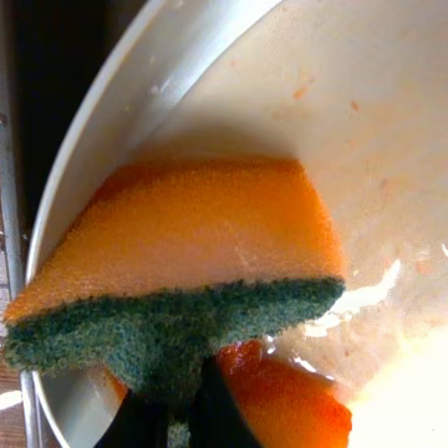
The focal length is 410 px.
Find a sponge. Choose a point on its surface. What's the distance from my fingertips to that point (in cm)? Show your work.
Where the fingertips would meet: pixel (179, 368), depth: about 9.5 cm
Sponge: pixel (192, 266), depth: about 6.5 cm
Ahead = object depth - fingertip depth = 6.5 - 9.5 = -3.0 cm
Right of the fingertips: about 0.2 cm
Down from the fingertips: about -2.7 cm
Distance = sqrt(ahead^2 + right^2 + down^2) = sqrt((-3.0)^2 + 0.2^2 + (-2.7)^2) = 4.0 cm
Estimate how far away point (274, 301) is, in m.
0.07
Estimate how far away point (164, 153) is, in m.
0.08
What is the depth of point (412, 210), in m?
0.08
